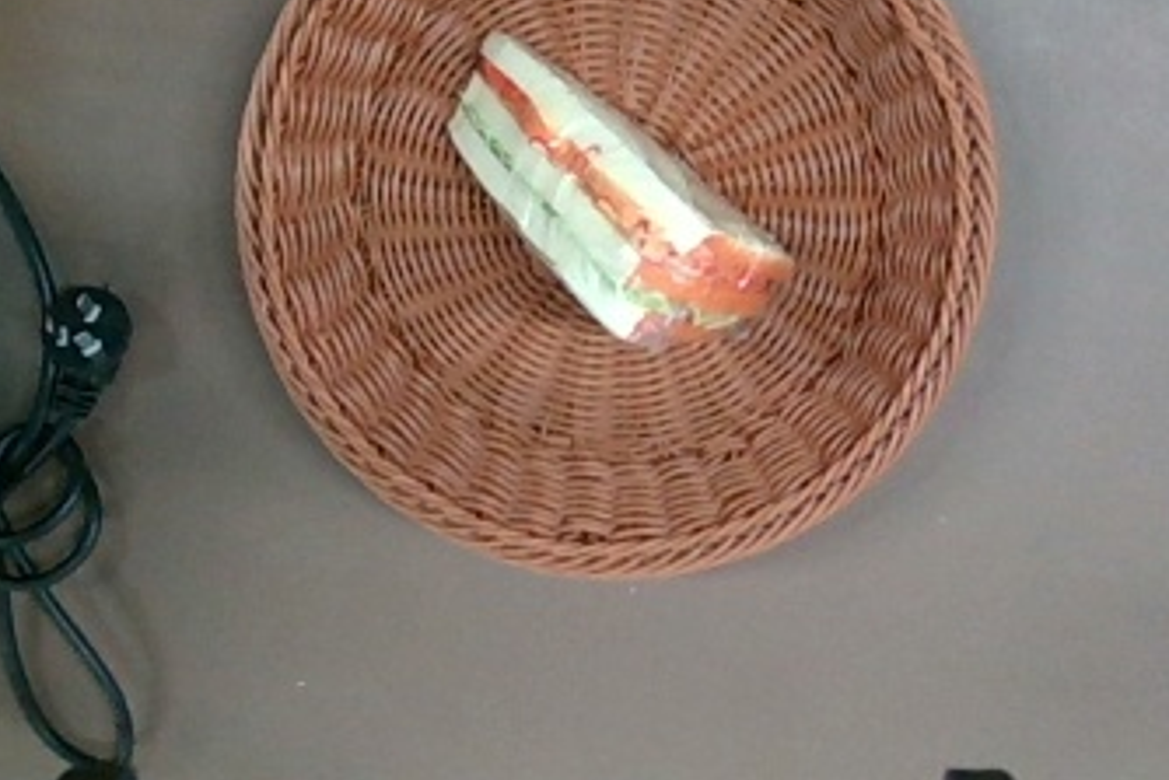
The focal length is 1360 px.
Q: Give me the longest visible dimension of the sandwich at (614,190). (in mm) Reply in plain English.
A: close to 140 mm
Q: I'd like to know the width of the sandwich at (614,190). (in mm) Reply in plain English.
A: About 56 mm across.
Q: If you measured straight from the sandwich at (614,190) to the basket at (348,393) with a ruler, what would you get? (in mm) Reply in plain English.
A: It's about 156 mm.
